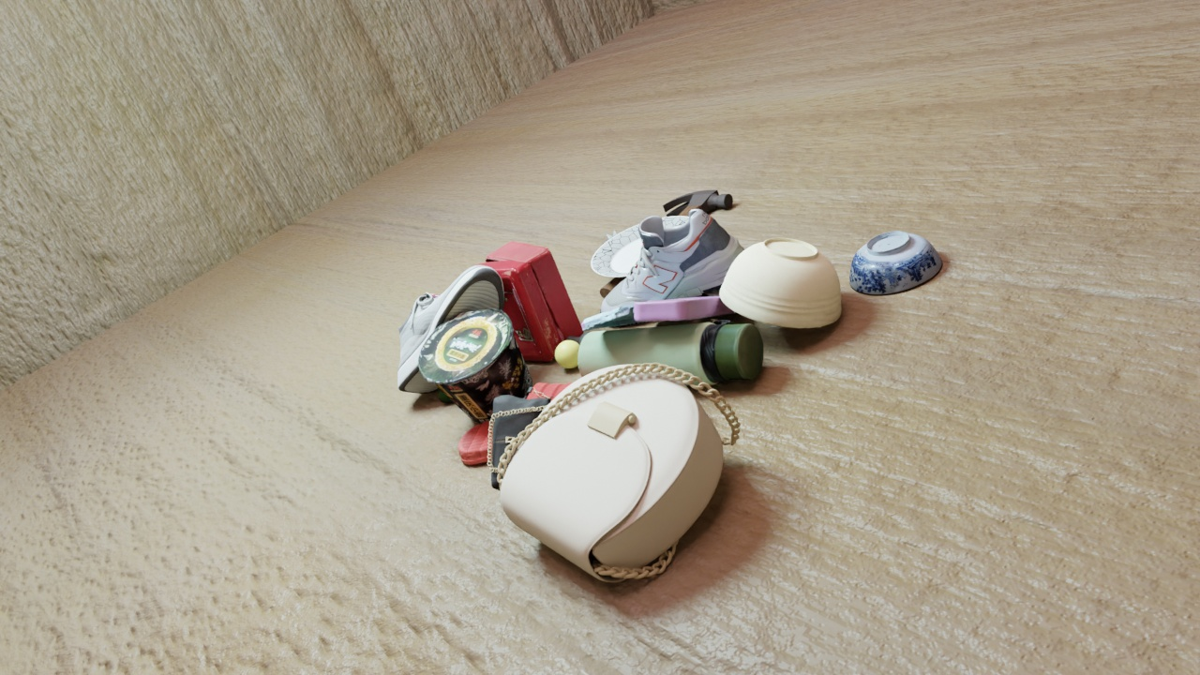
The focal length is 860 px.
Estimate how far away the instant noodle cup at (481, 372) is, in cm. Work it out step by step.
Edge pixels: (432, 332), (488, 419)
True size across the view ≈ 14.1 cm
Size in the image = √((488 - 432)² + (419 - 332)²) = 103 px
Distance from the camera = focal length · true size / size in the image = 860 · 14.1 / 103 = 117.7 cm
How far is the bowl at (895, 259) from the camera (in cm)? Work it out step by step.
Edge pixels: (849, 278), (942, 259)
True size across the view ≈ 12.0 cm
Size in the image = √((942 - 849)² + (278 - 259)²) = 95 px
Distance from the camera = focal length · true size / size in the image = 860 · 12.0 / 95 = 108.6 cm
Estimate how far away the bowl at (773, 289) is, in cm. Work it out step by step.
Edge pixels: (720, 286), (840, 286)
True size across the view ≈ 14.8 cm
Size in the image = 840 - 720 = 120 px
Distance from the camera = focal length · true size / size in the image = 860 · 14.8 / 120 = 106.1 cm
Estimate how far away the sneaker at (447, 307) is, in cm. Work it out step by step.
Edge pixels: (495, 269), (398, 387)
True size across the view ≈ 22.6 cm
Size in the image = √((495 - 398)² + (387 - 269)²) = 153 px
Distance from the camera = focal length · true size / size in the image = 860 · 22.6 / 153 = 127.0 cm
